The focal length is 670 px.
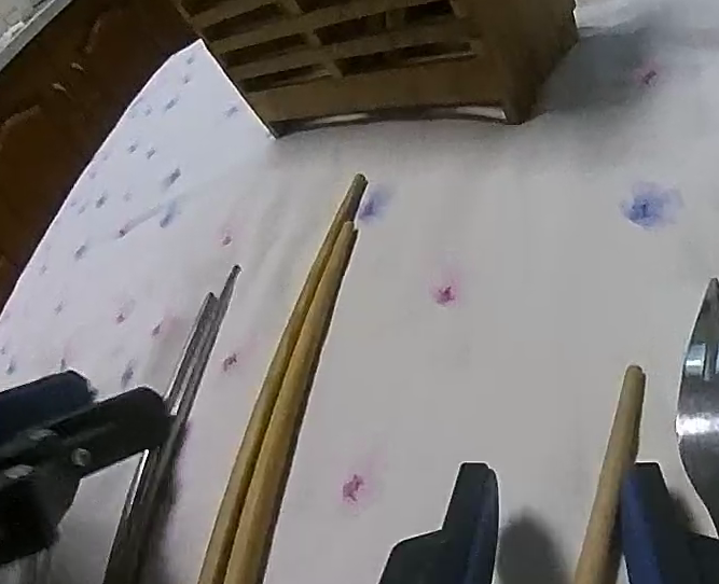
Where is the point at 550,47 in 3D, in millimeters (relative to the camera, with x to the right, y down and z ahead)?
(65, -89, 221)

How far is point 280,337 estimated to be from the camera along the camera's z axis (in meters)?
0.208

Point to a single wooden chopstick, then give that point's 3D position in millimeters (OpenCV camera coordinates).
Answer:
(603, 523), at (45, 45, 116)

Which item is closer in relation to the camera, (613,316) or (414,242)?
(613,316)

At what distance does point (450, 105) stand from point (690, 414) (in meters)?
0.155

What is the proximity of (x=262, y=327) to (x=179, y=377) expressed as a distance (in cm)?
3.8

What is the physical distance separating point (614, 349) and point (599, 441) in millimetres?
23

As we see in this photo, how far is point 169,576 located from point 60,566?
6.3 cm

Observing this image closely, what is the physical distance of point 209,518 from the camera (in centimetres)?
17.8

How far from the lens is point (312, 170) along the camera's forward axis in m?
0.266

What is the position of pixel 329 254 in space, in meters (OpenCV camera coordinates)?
(-0.010, -0.012, 0.220)

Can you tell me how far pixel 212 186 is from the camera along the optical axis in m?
0.310

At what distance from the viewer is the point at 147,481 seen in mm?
202

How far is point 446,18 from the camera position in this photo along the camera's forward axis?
0.199m

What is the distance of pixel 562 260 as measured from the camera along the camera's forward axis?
16.5 centimetres

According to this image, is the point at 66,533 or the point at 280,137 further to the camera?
the point at 280,137

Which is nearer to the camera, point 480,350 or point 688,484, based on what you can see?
point 688,484

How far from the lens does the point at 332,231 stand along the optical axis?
226mm
